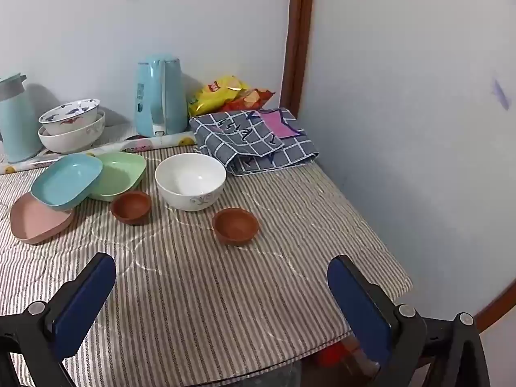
How wide does the hand have to open to take the white bowl at (191, 181)?
Answer: roughly 117 mm
Which one is closer to the lens, the pink plate at (33, 221) or the blue kettle at (161, 108), in this image?
Answer: the pink plate
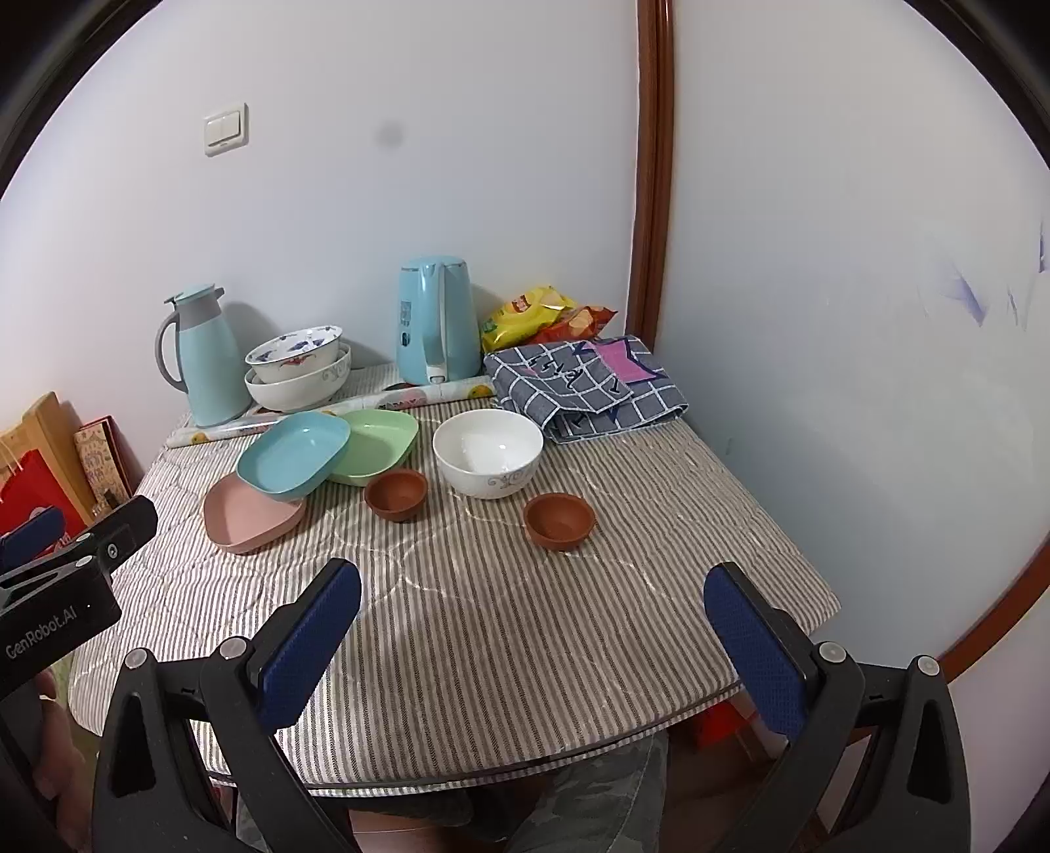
Which one is closer to the lens, the blue kettle at (439, 342) or the pink plate at (242, 520), in this image?
Answer: the pink plate
